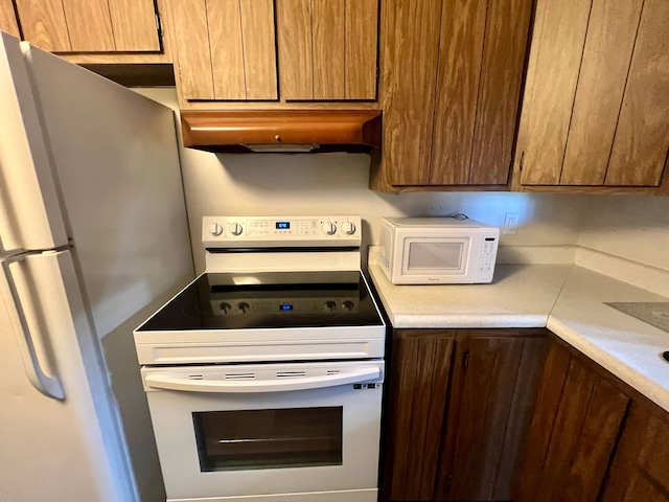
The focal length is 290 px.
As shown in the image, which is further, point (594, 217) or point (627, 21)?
point (594, 217)

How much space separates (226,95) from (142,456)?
53.8 inches

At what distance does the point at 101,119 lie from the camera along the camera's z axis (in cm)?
95

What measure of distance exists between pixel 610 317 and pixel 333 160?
1.29 metres

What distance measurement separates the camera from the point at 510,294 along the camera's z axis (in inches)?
47.9

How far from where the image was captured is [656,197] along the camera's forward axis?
4.15ft

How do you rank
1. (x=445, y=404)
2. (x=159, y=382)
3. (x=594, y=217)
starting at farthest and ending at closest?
1. (x=594, y=217)
2. (x=445, y=404)
3. (x=159, y=382)

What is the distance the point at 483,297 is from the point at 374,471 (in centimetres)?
79

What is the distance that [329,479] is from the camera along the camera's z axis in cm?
113

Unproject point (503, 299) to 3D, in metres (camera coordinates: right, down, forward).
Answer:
(0.67, 0.19, 1.16)

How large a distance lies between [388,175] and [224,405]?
1.03 m

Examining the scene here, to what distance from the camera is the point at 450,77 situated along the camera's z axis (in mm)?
1094

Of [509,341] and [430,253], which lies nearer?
[509,341]

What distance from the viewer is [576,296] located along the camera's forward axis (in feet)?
3.95

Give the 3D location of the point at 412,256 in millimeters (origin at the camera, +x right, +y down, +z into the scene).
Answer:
(333, 25, 1262)

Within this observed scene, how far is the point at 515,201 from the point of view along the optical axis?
159 centimetres

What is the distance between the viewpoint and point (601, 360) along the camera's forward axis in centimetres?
83

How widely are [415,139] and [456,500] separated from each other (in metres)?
1.49

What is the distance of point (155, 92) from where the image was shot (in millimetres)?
1390

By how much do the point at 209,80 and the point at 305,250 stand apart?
32.3 inches

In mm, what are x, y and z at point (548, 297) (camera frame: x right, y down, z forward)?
(861, 187, 1187)

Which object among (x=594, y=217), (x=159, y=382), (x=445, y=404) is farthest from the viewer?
(x=594, y=217)

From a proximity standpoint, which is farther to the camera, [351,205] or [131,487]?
[351,205]
